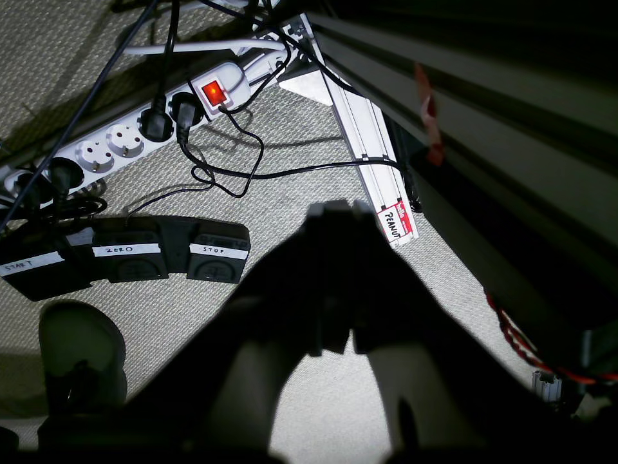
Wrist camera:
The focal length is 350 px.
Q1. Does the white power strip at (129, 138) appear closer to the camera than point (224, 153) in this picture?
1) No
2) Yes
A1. 2

